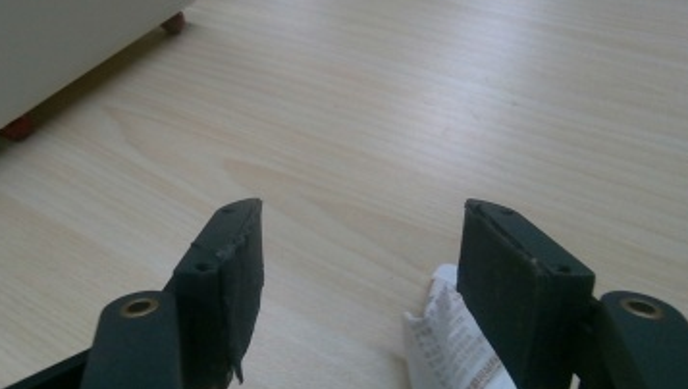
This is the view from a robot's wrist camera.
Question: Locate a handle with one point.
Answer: not in this picture

Question: Which is nearest the camera out of the surface at column 243, row 239 and the packet?
Answer: the surface at column 243, row 239

Question: Along the viewing direction, how far away is the surface at column 627, row 160?
Answer: 21.7 centimeters

